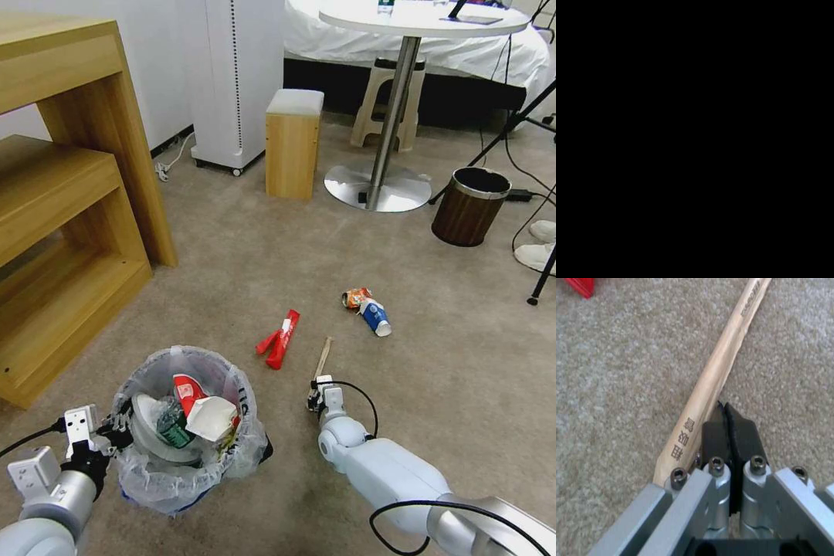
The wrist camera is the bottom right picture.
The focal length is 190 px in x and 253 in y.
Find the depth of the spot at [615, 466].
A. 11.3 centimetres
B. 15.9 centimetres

A

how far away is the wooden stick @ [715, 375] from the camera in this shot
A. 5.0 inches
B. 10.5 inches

A

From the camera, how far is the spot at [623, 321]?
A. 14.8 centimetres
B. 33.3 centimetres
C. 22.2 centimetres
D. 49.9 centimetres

A

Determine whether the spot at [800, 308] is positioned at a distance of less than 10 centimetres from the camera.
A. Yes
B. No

B

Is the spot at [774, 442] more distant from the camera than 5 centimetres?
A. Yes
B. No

A

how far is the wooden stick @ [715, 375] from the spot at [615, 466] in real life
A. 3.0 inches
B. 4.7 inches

A

